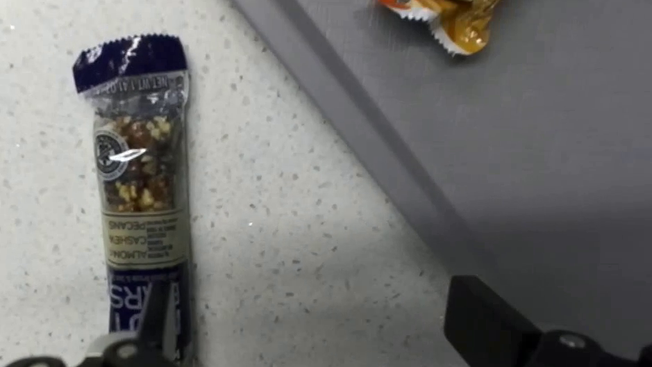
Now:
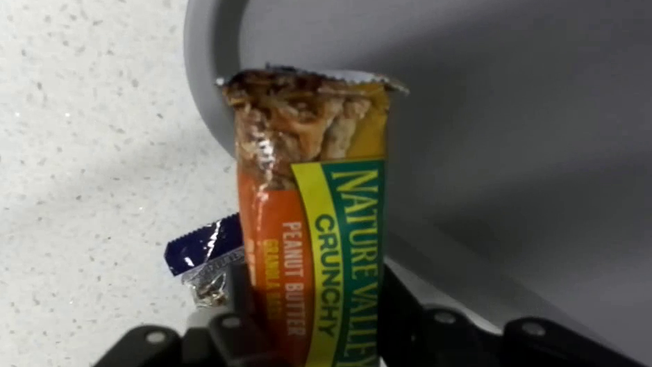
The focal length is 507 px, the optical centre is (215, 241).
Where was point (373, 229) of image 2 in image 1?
moved
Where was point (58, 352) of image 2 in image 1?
out of view
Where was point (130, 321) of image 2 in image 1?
[9, 150]
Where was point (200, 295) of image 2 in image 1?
[102, 118]
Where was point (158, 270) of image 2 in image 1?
[61, 89]
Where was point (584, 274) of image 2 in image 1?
[520, 214]
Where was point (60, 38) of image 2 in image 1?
out of view
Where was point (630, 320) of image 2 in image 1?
[555, 282]
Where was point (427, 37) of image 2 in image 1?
out of view
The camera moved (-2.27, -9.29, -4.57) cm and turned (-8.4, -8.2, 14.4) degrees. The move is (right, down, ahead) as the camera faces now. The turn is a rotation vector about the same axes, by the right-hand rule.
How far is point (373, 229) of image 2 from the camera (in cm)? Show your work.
Same point in image 1: it moved, so can't triangulate
Depth by eye ~ 13.7 cm
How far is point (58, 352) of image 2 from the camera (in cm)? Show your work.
Same point in image 1: out of view, so can't triangulate
Depth by eye ~ 27.7 cm
